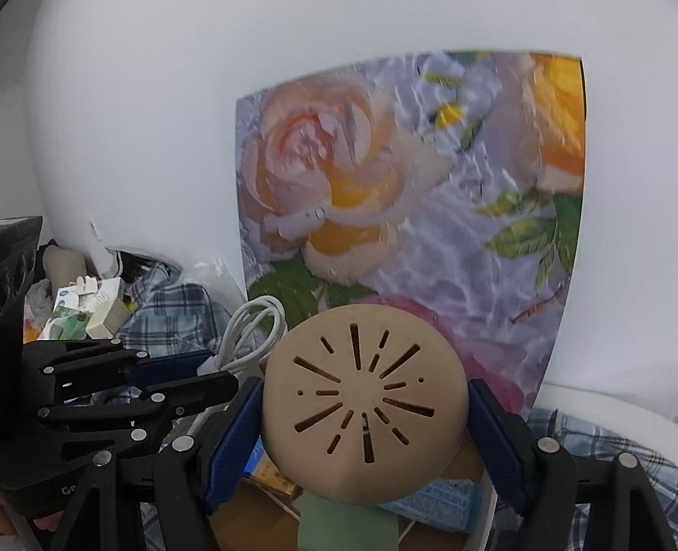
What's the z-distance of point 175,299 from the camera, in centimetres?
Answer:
It's about 37.4cm away.
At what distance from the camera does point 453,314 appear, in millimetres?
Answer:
I'd say 202mm.
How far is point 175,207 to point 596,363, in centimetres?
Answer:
Around 57.9cm.
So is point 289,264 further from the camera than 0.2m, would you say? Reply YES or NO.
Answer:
YES.
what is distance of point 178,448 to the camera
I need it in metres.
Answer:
Around 0.069m.
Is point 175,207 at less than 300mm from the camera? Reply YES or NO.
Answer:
NO.
